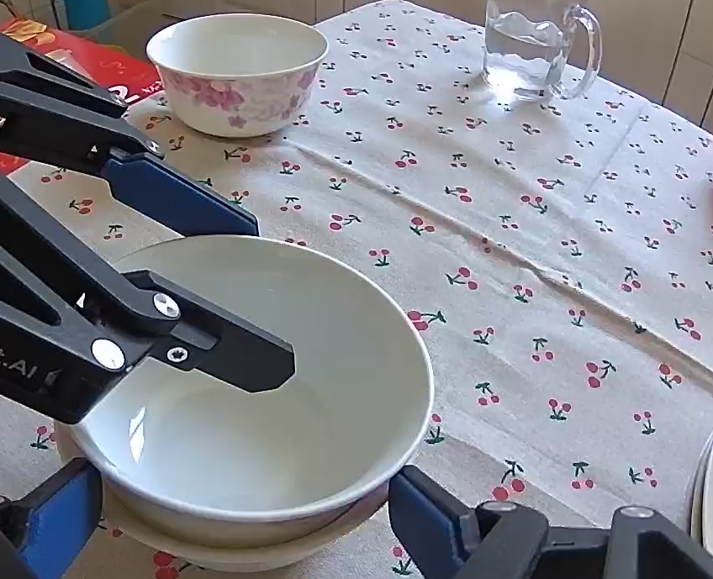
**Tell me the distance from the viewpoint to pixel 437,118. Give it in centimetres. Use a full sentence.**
The camera is separated from pixel 437,118 by 41.7 centimetres.

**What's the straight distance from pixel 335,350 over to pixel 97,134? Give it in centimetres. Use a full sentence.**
As the crow flies, pixel 335,350 to pixel 97,134 is 9.9 centimetres.

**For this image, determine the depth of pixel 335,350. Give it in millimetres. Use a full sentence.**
From where the picture was taken, pixel 335,350 is about 182 millimetres away.

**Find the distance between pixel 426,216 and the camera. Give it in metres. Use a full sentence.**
In this image, the depth of pixel 426,216 is roughly 0.339 metres.

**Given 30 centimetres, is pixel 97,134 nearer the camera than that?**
Yep

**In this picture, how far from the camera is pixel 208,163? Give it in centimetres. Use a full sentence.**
The range from the camera to pixel 208,163 is 35.4 centimetres.

